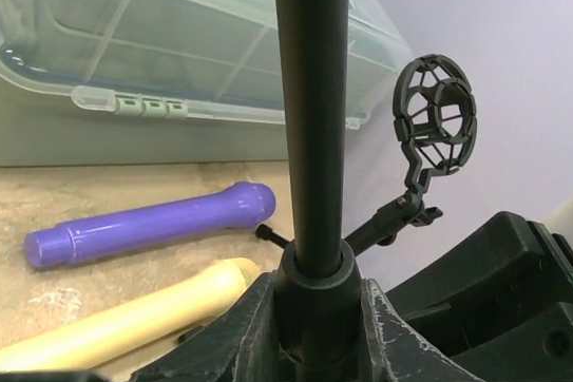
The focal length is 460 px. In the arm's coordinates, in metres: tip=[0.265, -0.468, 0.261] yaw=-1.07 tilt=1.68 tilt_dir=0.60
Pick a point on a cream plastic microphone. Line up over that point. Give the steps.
Cream plastic microphone: pixel (95, 340)
Where the gripper would land: below the image
Error right in the image ≈ -0.018 m
Error up in the image ≈ 0.076 m
Image right, in the arm's axes = (cos(yaw), sin(yaw)) = (cos(-1.07), sin(-1.07)) = (0.480, -0.877)
Image up, in the arm's axes = (-sin(yaw), cos(yaw)) = (0.877, 0.480)
Move = error right × image right + error up × image up = -0.018 × (0.480, -0.877) + 0.076 × (0.877, 0.480) = (0.058, 0.052) m
Goal = tip + move = (0.265, -0.468) + (0.058, 0.052) = (0.323, -0.416) m
Length of the move = √(0.058² + 0.052²) = 0.078 m
Lined up to begin with (within 0.02 m)? 0.078 ≥ 0.02, so no
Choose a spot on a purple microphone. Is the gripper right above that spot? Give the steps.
Purple microphone: pixel (87, 240)
Where the gripper would land: below the image
Error right in the image ≈ -0.055 m
Error up in the image ≈ 0.142 m
Image right, in the arm's axes = (cos(yaw), sin(yaw)) = (cos(-1.07), sin(-1.07)) = (0.480, -0.877)
Image up, in the arm's axes = (-sin(yaw), cos(yaw)) = (0.877, 0.480)
Move = error right × image right + error up × image up = -0.055 × (0.480, -0.877) + 0.142 × (0.877, 0.480) = (0.098, 0.116) m
Goal = tip + move = (0.265, -0.468) + (0.098, 0.116) = (0.363, -0.352) m
Length of the move = √(0.098² + 0.116²) = 0.152 m
Lined up (within 0.02 m)? 0.152 ≥ 0.02, so no
